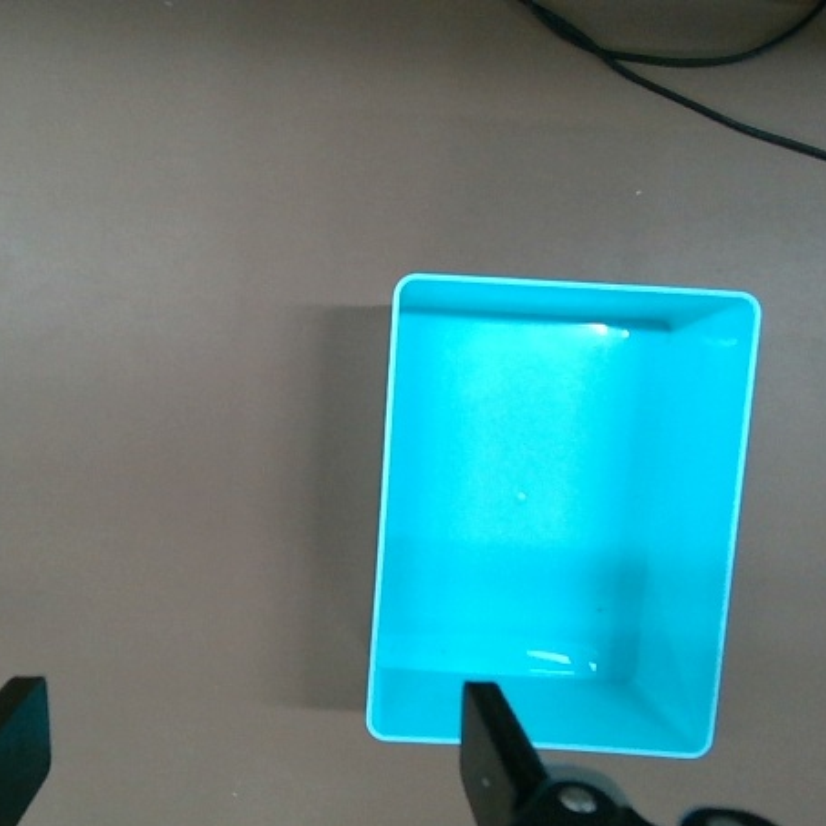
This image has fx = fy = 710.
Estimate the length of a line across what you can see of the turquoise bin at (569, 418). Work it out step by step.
Real size ≈ 24.9 cm
Opposite edges: (381, 504), (734, 527)
Size in pixels = √((734 - 381)² + (527 - 504)²) = 354 px
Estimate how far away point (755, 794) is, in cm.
59.0
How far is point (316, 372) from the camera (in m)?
0.568
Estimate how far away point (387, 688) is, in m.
0.551
